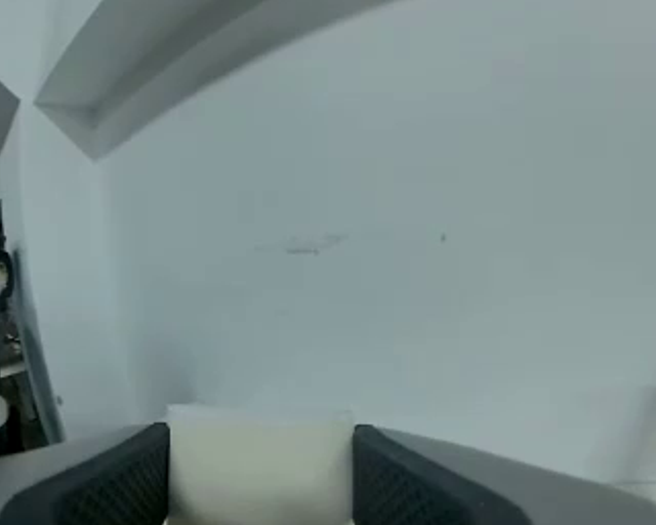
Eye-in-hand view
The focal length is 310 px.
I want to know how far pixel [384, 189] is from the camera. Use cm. 34.4 cm
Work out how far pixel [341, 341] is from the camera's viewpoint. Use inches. 15.2 in
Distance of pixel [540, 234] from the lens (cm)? 28.3 cm
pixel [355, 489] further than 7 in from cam nope
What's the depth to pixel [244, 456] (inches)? 3.0 in
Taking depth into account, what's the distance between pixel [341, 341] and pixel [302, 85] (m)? 0.328 m
